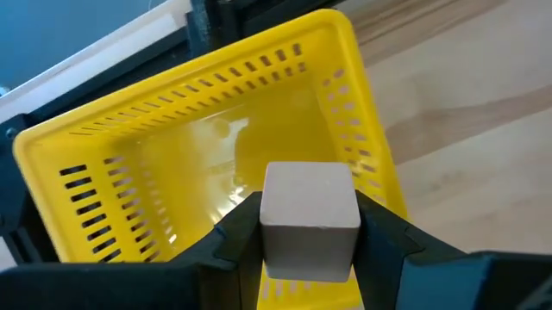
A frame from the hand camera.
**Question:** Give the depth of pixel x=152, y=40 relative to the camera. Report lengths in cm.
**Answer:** around 15.8 cm

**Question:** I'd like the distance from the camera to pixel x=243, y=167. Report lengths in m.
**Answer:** around 0.163 m

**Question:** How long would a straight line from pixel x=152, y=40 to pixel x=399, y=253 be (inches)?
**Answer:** around 6.4 in

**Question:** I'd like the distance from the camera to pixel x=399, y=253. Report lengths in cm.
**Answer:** around 6.2 cm

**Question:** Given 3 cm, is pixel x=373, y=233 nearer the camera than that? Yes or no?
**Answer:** no

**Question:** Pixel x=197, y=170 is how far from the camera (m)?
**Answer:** around 0.167 m

